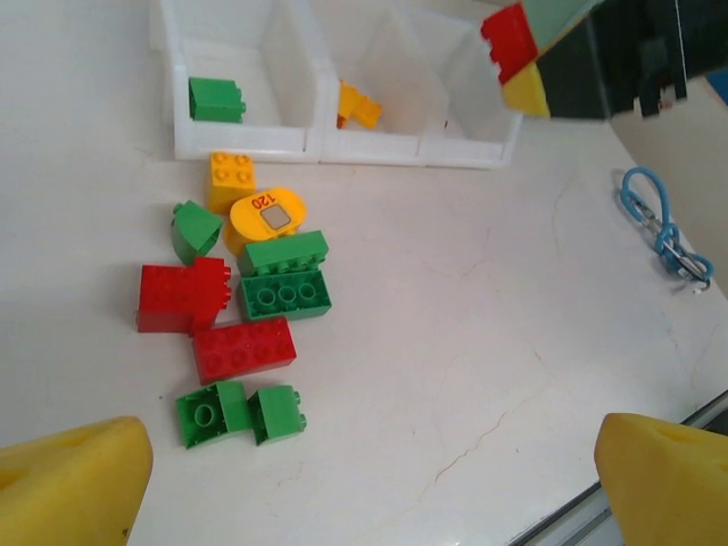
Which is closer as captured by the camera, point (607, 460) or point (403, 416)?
point (607, 460)

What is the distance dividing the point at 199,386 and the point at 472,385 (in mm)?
226

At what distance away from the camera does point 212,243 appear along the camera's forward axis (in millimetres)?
334

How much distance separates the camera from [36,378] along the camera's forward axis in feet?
0.846

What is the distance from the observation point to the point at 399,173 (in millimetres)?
473

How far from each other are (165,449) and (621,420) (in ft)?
0.863

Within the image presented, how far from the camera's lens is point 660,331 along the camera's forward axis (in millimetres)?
551

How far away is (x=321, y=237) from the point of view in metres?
0.354

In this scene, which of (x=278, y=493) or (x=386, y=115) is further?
(x=386, y=115)

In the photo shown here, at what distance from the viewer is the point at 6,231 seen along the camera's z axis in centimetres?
28.6

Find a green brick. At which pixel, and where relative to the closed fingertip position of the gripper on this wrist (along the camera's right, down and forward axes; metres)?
[216, 99], offset (-0.124, -0.179, 0.276)

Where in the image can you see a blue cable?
(660, 228)

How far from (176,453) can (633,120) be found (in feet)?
2.844

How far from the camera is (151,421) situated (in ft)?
0.895

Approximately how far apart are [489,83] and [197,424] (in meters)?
0.469

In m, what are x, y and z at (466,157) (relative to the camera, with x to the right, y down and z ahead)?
(0.111, -0.125, 0.486)

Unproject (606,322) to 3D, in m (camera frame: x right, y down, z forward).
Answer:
(0.279, 0.058, 0.512)

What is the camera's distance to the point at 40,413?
251 mm

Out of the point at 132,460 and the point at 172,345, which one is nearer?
the point at 132,460
